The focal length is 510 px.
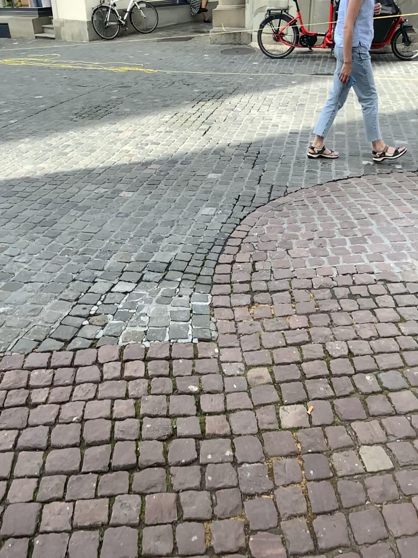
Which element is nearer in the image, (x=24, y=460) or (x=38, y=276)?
(x=24, y=460)

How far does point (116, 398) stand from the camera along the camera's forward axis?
6.61 feet

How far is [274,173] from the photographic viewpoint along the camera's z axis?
4090mm

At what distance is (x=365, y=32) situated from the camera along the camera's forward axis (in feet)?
12.5

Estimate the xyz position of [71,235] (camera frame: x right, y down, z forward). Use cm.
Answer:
(-88, -28, 324)

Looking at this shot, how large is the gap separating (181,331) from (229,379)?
375mm

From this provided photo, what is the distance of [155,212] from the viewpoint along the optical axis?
352 cm

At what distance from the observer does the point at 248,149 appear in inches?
180

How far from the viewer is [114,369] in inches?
85.0

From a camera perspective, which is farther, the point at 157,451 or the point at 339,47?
the point at 339,47

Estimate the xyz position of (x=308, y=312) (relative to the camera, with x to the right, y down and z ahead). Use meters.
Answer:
(0.48, 0.16, 2.45)

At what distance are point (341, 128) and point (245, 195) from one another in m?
1.82

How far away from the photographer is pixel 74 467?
173cm

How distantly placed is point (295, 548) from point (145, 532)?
1.46 feet

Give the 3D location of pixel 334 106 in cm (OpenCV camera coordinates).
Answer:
(103, -142, 421)

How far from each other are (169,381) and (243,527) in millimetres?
701

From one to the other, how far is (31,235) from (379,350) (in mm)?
2239

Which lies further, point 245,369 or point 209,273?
point 209,273

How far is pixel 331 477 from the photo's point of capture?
5.46 ft

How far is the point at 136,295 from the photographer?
2630 millimetres

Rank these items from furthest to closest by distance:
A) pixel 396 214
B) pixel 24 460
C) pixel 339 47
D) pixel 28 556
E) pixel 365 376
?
pixel 339 47, pixel 396 214, pixel 365 376, pixel 24 460, pixel 28 556

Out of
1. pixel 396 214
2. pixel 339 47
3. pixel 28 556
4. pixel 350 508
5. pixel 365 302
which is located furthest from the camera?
pixel 339 47

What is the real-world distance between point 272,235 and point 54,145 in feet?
9.22
